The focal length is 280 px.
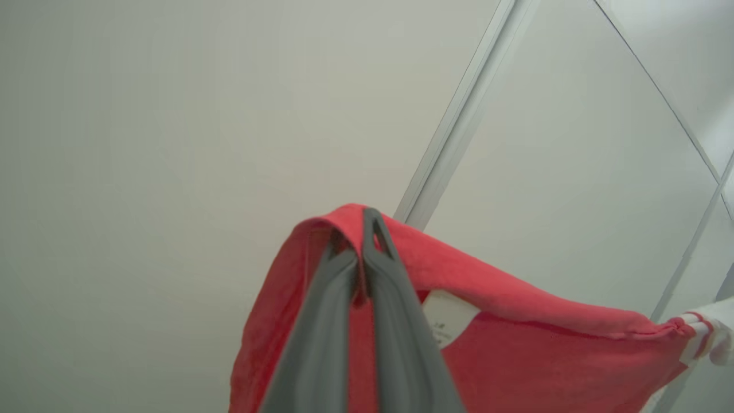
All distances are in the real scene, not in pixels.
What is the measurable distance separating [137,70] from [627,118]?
925 millimetres

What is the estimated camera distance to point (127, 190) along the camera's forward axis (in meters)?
0.314

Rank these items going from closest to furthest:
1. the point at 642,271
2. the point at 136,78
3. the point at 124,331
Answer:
the point at 136,78
the point at 124,331
the point at 642,271

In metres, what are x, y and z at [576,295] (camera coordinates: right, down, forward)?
(0.534, 0.252, 0.699)

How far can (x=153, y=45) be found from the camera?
300 millimetres

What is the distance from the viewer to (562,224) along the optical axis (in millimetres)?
619

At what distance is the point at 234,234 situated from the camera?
1.209 feet

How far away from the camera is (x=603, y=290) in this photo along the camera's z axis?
74.1cm

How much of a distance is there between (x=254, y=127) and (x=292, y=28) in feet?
0.443

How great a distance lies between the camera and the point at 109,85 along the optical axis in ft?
0.952

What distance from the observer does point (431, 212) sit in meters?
0.487

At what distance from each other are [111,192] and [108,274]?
100mm

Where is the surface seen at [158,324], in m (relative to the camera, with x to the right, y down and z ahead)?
(-0.271, 0.166, 0.353)

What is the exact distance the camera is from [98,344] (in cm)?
33.1

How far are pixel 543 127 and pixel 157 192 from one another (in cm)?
64.5

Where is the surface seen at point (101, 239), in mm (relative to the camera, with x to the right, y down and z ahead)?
(-309, 49, 313)

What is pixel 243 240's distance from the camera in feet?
1.227

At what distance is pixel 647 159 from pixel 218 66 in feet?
3.185

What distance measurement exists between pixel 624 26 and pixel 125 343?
3.426ft

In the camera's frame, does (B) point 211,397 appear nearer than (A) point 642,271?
Yes

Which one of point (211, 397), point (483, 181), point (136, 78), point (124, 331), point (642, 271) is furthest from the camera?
point (642, 271)

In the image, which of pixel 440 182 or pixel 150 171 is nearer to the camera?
pixel 150 171

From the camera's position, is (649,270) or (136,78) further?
(649,270)
